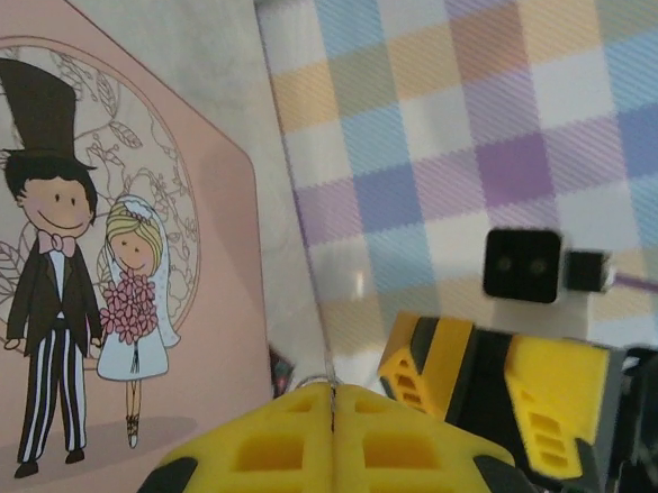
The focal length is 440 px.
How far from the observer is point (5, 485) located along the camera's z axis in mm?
108

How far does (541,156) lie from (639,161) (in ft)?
0.380

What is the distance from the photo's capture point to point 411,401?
0.670 ft

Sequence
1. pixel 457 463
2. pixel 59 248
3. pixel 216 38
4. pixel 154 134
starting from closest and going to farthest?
pixel 457 463, pixel 59 248, pixel 154 134, pixel 216 38

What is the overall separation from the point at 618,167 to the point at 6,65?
0.639 metres

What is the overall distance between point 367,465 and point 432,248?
0.588m

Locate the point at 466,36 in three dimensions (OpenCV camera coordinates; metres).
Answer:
(0.186, -0.286, 0.593)

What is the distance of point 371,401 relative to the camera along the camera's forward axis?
0.268 feet

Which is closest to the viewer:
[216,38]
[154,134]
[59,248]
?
[59,248]

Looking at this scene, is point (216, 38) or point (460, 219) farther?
point (460, 219)

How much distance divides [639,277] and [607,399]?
1.676 ft

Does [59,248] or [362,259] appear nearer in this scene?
[59,248]

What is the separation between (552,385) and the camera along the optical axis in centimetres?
15.1

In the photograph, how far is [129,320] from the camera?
15.9 cm

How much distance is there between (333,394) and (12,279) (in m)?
0.096

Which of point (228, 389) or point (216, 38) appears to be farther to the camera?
point (216, 38)

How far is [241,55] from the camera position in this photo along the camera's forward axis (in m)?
0.529

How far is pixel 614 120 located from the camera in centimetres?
55.8

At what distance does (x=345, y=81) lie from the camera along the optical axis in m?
0.642

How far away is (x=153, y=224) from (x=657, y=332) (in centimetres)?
64.4

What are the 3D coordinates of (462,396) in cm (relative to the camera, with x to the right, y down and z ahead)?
(6.6, 7.4, 21.8)

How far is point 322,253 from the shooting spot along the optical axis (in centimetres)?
67.7

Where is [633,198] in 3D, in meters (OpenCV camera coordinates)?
(0.391, -0.062, 0.561)
